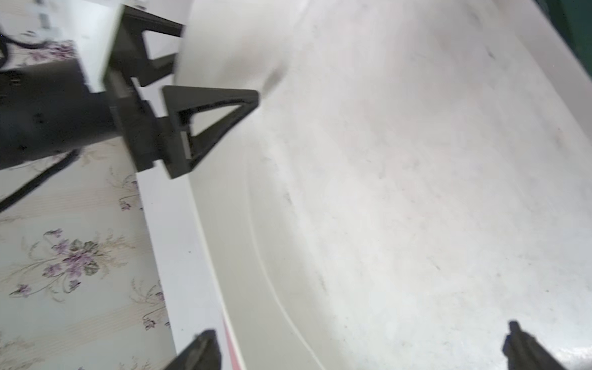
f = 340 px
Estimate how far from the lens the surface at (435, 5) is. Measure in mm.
187 mm
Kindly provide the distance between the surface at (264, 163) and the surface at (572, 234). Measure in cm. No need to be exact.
26 cm
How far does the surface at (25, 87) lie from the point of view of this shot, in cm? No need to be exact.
24 cm
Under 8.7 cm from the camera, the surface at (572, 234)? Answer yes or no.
no
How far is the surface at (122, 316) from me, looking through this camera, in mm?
717 mm
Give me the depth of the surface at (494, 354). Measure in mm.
191 mm
